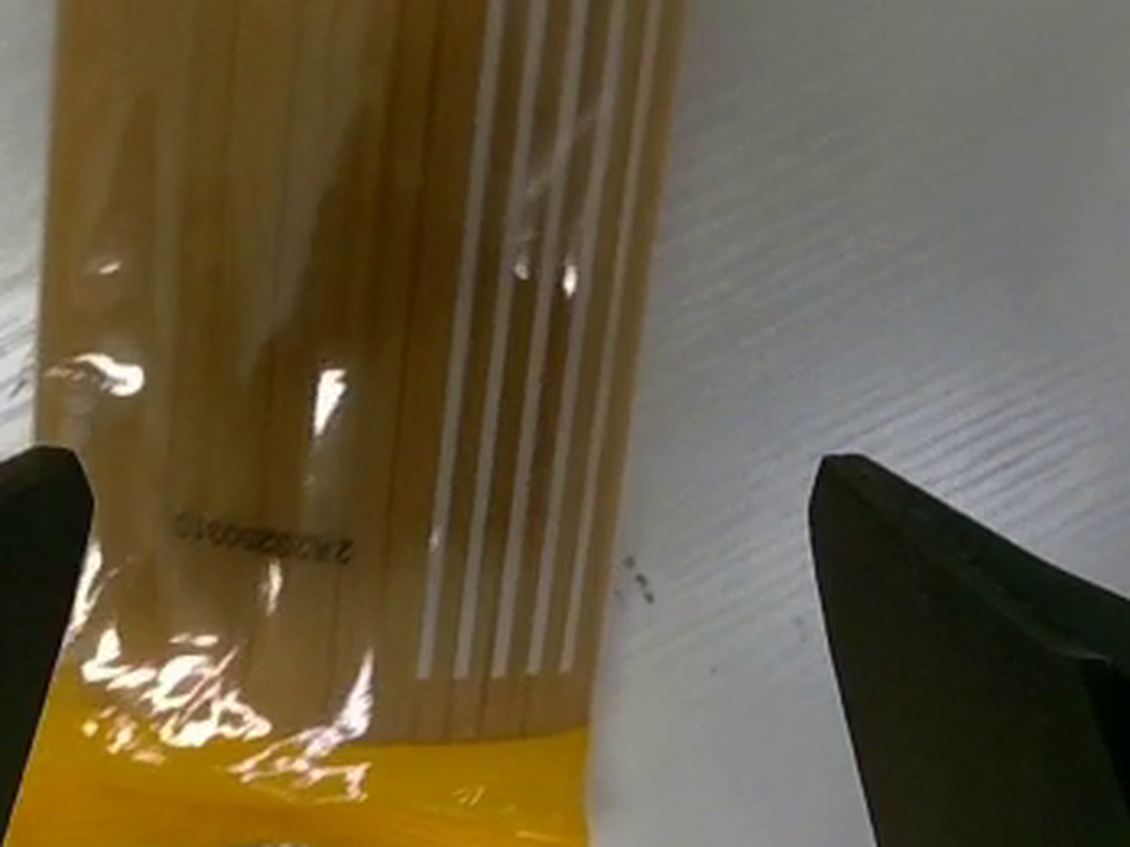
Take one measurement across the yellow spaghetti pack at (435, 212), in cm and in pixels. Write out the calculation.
Real size ≈ 8.5 cm
Opposite edges: (50, 167), (650, 237)
Size in pixels = √((650 − 50)² + (237 − 167)²) = 604 px
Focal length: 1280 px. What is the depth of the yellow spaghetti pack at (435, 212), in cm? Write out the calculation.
Distance from the camera = focal length × real size / size in pixels = 1280 × 8.5 / 604 = 18.0 cm
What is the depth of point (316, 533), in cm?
17.9
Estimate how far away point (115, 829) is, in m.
0.186
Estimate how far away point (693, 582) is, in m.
0.208
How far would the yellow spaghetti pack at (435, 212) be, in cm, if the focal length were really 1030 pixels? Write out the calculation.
Distance from the camera = focal length × real size / size in pixels = 1030 × 8.5 / 604 = 14.5 cm
